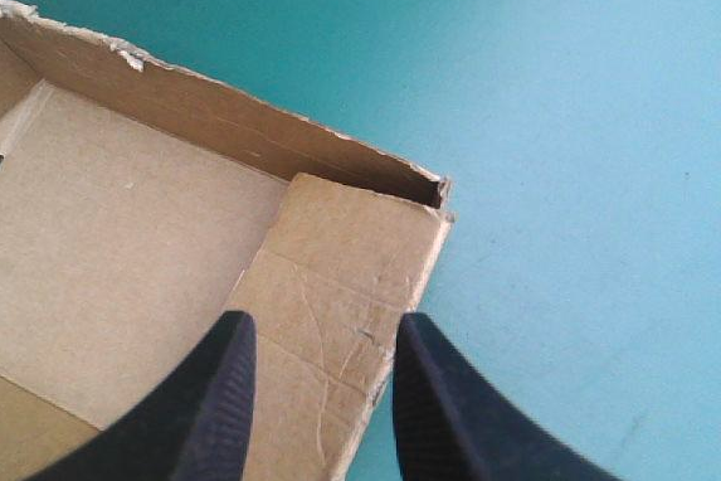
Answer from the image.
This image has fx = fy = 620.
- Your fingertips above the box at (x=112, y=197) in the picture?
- No.
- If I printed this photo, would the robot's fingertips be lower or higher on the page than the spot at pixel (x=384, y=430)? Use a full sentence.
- In the photo, the robot's fingertips appear higher than the spot at pixel (x=384, y=430).
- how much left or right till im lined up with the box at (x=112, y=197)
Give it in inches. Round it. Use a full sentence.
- The left-right offset of the box with respect to the end effector is 5 inches to the left.
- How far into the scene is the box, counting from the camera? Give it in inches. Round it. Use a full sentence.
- The range from the camera to the box is 15 inches.
